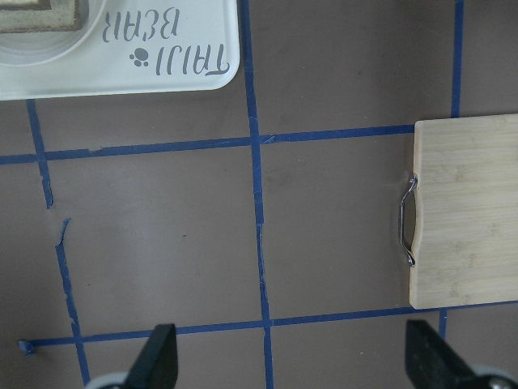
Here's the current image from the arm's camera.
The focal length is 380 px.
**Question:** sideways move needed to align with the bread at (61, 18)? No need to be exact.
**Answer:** To line the gripper up with the bread at (61, 18), it needs to move 21 cm to the left.

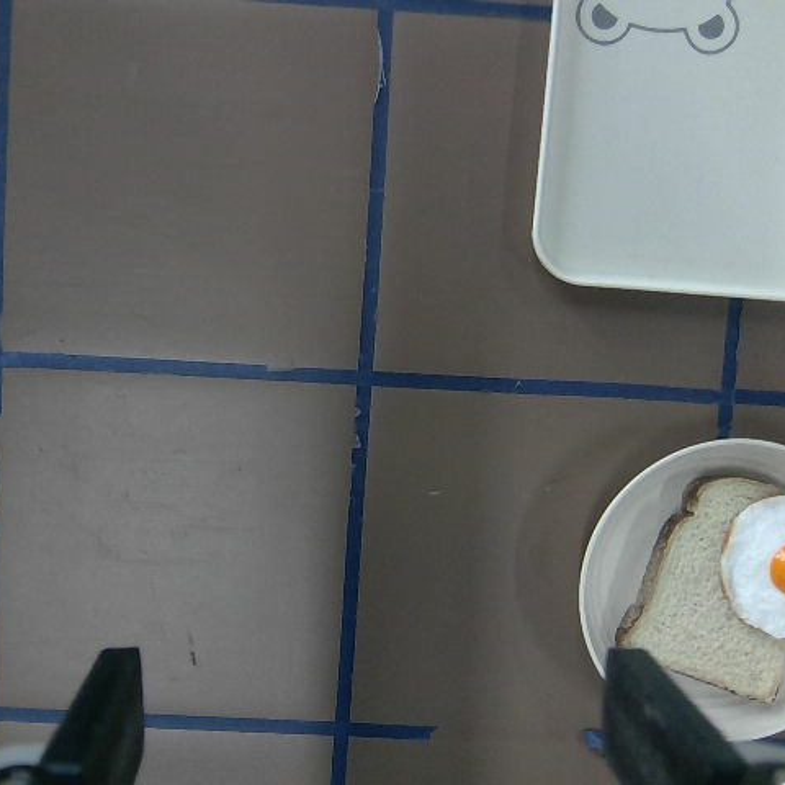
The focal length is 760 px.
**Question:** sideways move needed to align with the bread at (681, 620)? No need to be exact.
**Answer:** To line the gripper up with the bread at (681, 620), it needs to move 23 cm to the right.

